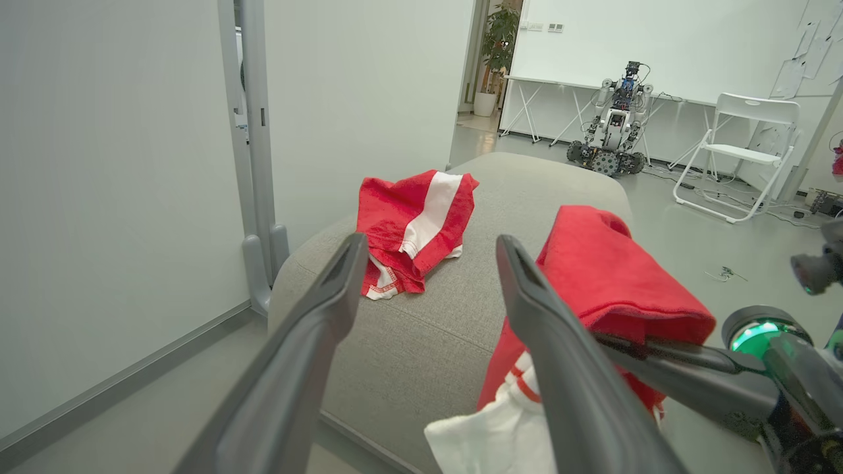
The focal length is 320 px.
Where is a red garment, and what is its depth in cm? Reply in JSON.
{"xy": [413, 214], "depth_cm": 44.2}
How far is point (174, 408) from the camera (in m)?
0.557
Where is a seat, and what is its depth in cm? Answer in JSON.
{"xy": [768, 110], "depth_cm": 158.5}
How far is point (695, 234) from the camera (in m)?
1.699
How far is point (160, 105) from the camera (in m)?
0.476
